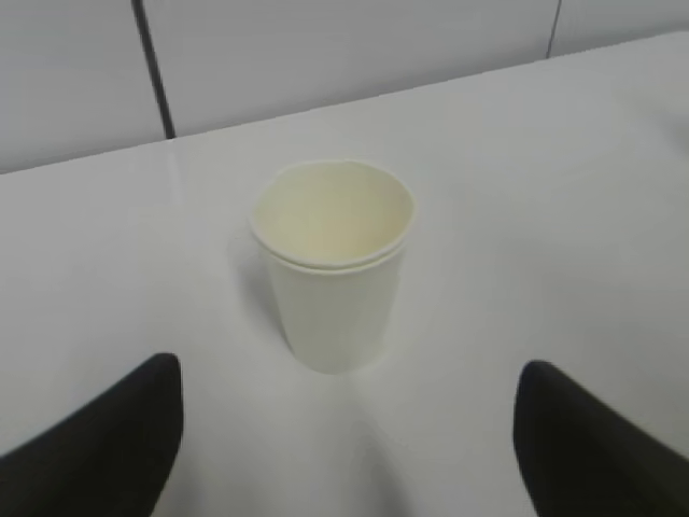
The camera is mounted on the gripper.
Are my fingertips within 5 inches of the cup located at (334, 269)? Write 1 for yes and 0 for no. 1
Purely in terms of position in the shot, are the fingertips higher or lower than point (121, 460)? higher
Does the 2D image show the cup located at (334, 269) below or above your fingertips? above
